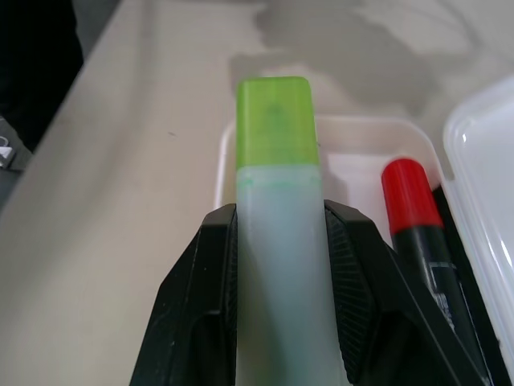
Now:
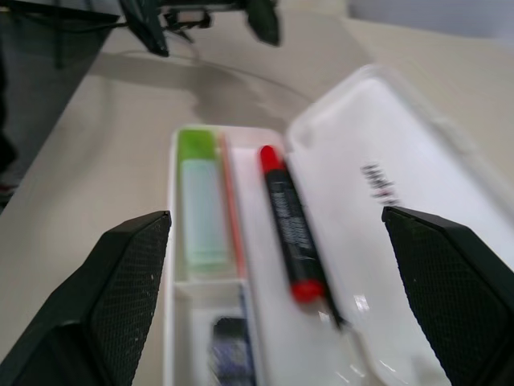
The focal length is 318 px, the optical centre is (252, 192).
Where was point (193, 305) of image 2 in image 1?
out of view
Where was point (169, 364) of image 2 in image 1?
out of view
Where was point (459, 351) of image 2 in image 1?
on the gripper
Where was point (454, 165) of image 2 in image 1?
out of view
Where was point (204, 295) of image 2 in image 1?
out of view
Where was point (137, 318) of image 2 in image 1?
on the gripper
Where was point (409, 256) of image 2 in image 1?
on the gripper
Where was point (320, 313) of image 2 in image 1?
out of view
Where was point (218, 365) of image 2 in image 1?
out of view
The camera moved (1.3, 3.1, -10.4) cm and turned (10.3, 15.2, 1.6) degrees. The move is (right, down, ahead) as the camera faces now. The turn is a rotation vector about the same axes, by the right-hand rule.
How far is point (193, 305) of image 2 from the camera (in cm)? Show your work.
Same point in image 1: out of view, so can't triangulate
Depth by eye ≈ 17.2 cm
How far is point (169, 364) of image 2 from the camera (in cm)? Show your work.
Same point in image 1: out of view, so can't triangulate
Depth by eye ≈ 15.0 cm
